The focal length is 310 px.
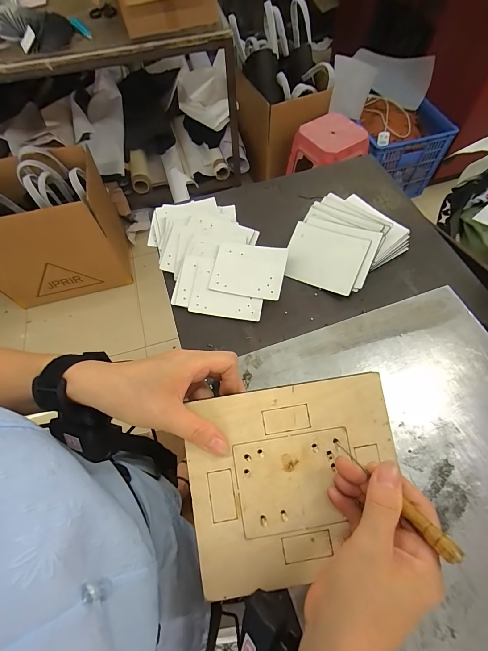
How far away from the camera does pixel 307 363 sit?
0.361 m

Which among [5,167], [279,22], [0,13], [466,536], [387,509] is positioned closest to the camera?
[387,509]

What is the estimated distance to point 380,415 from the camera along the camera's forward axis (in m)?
0.274

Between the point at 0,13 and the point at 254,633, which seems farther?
the point at 0,13

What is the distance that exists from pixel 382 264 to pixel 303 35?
2.098m

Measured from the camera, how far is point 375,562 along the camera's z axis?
7.52 inches

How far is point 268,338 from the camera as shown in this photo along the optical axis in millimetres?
412

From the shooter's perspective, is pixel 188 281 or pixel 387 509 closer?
pixel 387 509

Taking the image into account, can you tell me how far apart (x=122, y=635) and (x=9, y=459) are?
154mm

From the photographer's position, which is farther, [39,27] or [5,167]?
[5,167]

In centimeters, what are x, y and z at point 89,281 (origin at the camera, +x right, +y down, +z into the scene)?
(-78.3, -22.3, 156.3)

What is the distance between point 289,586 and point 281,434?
0.398 feet

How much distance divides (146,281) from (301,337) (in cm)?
158.3

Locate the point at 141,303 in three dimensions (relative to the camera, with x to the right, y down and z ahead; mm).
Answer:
(-631, -136, 1897)

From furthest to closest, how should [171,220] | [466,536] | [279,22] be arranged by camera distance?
[279,22] → [171,220] → [466,536]

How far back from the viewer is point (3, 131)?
159.0cm

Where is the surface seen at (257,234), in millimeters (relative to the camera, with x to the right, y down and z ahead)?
(20, -137, 463)

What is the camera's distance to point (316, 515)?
26.1 cm

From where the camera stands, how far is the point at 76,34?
1.208 meters

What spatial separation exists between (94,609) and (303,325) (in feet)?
1.102

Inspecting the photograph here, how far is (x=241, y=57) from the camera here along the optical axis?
1.846 metres

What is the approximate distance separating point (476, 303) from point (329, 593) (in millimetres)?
393

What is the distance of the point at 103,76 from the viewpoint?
1.714m
